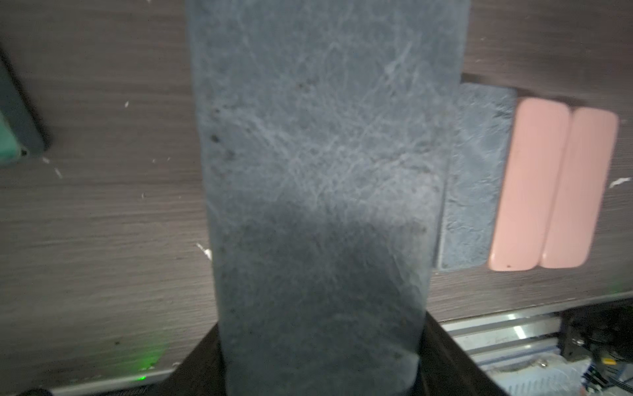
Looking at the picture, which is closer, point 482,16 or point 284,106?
point 284,106

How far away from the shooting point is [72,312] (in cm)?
17.6

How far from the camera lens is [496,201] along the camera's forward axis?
212 millimetres

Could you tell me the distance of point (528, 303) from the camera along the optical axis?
28.1 cm

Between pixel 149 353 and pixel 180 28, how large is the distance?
252 millimetres

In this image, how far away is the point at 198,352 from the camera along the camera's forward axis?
0.069 m

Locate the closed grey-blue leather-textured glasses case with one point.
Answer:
[318,153]

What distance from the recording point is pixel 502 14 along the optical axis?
222 mm

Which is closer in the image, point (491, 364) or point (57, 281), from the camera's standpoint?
point (57, 281)

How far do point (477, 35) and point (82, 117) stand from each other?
0.348 meters

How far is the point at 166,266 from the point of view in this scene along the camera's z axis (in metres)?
0.186

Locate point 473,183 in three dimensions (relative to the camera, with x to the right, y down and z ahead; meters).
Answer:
(0.140, -0.007, 0.203)

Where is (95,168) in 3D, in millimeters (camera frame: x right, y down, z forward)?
(-171, -17, 168)

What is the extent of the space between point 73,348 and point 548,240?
45.2 centimetres

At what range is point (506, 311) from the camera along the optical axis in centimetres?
27.6

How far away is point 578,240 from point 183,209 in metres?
0.406

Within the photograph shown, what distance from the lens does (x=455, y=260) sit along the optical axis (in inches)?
8.29

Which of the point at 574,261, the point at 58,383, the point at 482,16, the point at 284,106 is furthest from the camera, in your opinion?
the point at 574,261
